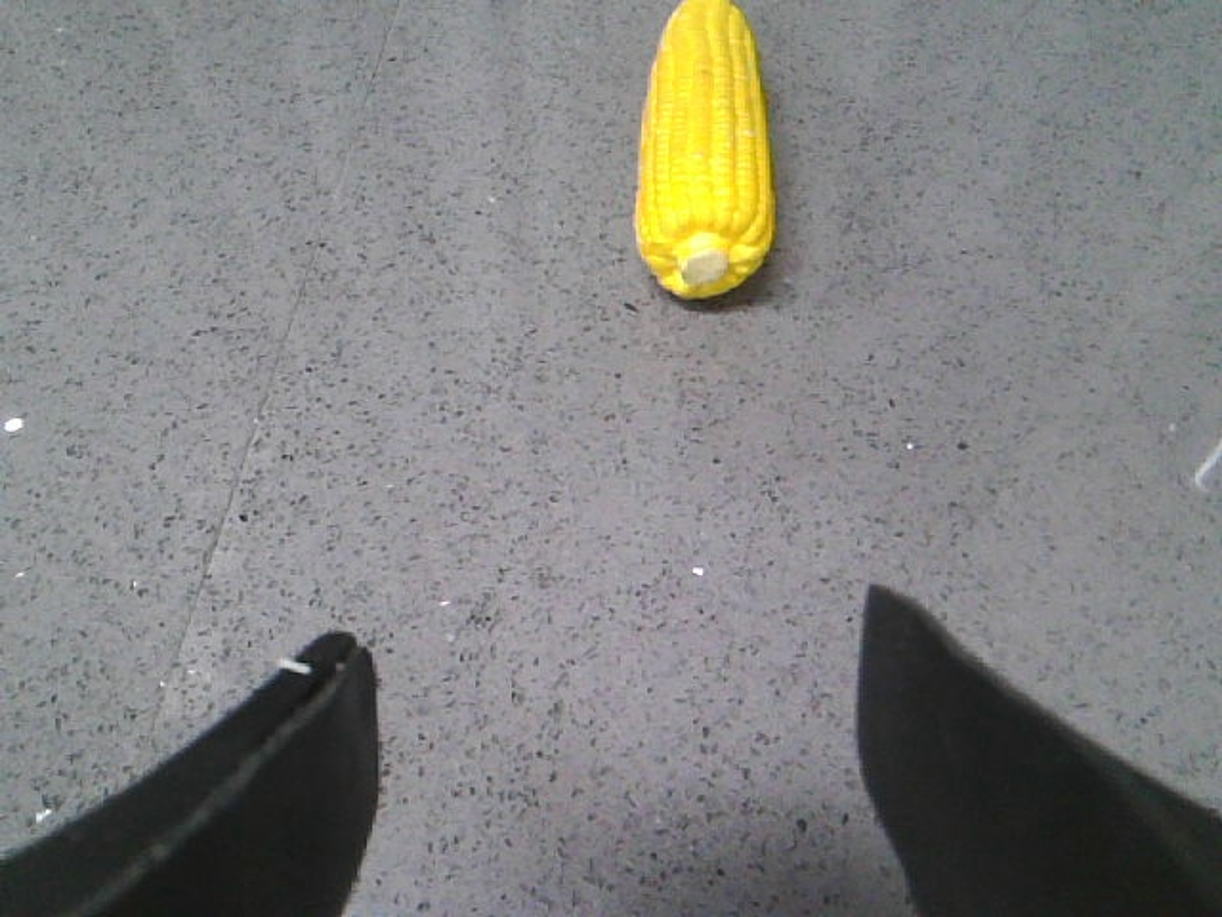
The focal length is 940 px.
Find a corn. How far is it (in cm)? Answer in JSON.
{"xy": [707, 209], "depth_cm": 31.7}
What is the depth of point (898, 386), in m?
0.33
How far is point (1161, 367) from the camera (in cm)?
33.7
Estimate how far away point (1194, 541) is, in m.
0.30
